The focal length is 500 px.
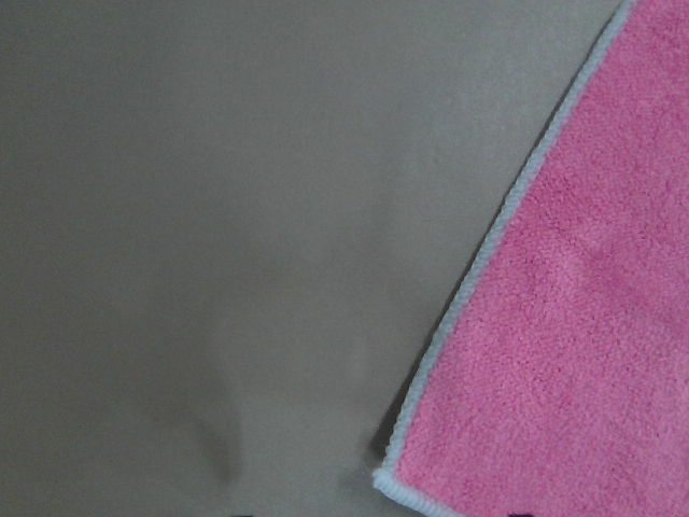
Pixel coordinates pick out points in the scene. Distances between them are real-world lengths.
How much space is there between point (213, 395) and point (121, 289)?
4.6cm

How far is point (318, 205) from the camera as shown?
0.580 ft

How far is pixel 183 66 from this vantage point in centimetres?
16.7

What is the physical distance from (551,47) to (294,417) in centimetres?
17.3

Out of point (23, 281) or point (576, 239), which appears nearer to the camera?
point (23, 281)

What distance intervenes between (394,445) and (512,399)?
0.161 ft

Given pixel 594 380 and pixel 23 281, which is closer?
pixel 23 281

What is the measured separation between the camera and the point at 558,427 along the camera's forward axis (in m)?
0.193

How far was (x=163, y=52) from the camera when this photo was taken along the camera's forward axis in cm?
16.5

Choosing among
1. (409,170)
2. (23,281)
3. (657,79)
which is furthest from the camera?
(657,79)

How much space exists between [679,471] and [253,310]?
18.5 cm

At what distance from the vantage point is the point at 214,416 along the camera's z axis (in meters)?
0.168

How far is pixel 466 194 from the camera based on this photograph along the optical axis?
0.190m

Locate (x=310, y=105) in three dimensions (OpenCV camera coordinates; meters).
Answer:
(-0.012, -0.055, 0.176)

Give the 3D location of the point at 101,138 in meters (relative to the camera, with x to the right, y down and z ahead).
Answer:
(-0.078, -0.039, 0.161)

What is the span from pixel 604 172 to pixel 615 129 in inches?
0.73

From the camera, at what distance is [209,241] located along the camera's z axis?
0.168 meters

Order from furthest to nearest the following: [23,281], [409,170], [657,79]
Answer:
[657,79], [409,170], [23,281]

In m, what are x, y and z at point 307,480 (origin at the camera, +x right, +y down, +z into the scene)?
(-0.013, 0.077, 0.175)

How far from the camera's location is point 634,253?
20.3 cm

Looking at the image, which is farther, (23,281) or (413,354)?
(413,354)

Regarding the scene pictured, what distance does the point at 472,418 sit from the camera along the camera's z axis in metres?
0.187

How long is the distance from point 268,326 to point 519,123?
12.4 cm
